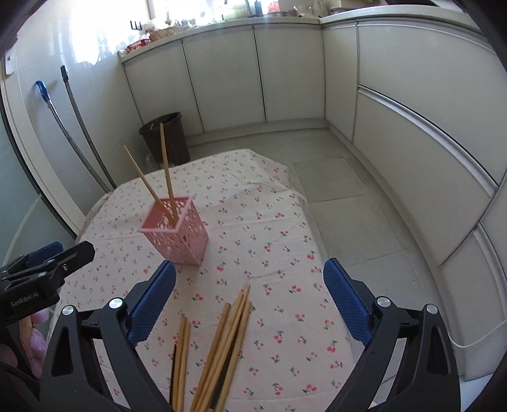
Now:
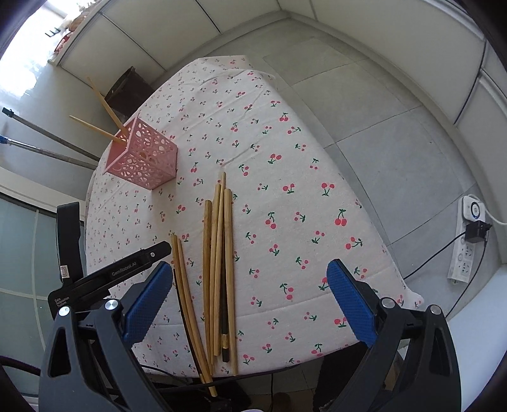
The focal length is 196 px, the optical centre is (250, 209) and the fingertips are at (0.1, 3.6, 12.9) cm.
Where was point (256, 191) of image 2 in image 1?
[272, 310]
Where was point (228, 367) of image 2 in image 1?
out of view
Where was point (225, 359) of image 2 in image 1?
out of view
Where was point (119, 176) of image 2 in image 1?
[149, 238]
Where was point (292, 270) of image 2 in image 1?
[286, 376]
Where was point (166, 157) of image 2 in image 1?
[198, 244]
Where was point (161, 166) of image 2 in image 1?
[193, 253]
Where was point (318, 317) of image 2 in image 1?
[296, 410]
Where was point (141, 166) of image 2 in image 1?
[177, 245]
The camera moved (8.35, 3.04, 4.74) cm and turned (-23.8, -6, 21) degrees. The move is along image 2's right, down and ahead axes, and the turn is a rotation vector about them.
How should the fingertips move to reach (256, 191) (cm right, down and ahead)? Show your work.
Match in image 1: (272, 310)
Lens distortion: too large to triangulate
Estimated depth ≈ 23.3 cm
Right of the camera = (x - centre x) · depth / focal length = (256 - 250) · 23.3 / 196 = 0.7 cm
Down from the camera = (y - centre y) · depth / focal length = (191 - 209) · 23.3 / 196 = -2.1 cm
Offset = (right, down, depth) - fingertips = (0.7, -2.1, 23.3) - (0.1, 3.6, 12.9) = (0.6, -5.7, 10.4) cm
Would closing now pinch that exact spot? no
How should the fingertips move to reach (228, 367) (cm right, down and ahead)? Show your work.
Match in image 1: out of view, so can't triangulate
Estimated depth ≈ 18.5 cm
Right of the camera ≈ -2.7 cm
Down from the camera ≈ 19.8 cm
Offset = (right, down, depth) - fingertips = (-2.7, 19.8, 18.5) - (0.1, 3.6, 12.9) = (-2.8, 16.2, 5.6) cm
Would closing now pinch that exact spot? no
